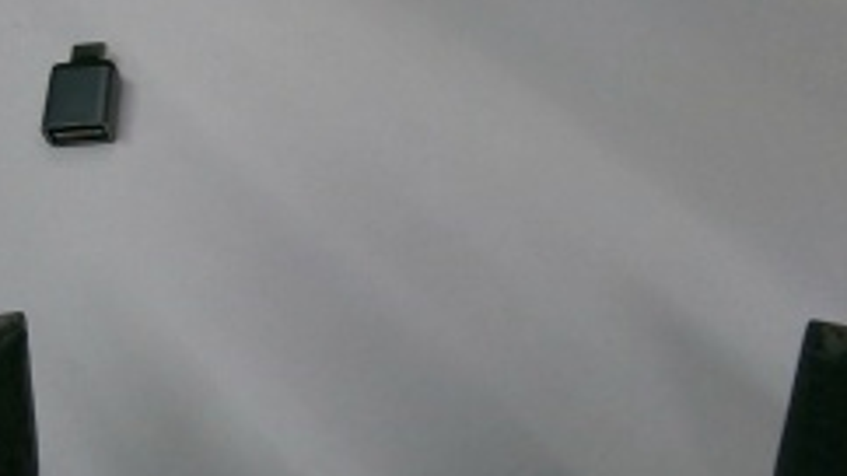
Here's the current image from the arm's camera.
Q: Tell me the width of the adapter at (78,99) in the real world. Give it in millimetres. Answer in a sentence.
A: The adapter at (78,99) has a width of 15 millimetres.
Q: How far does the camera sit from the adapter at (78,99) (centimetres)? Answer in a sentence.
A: From where the picture was taken, the adapter at (78,99) is about 16.2 centimetres away.
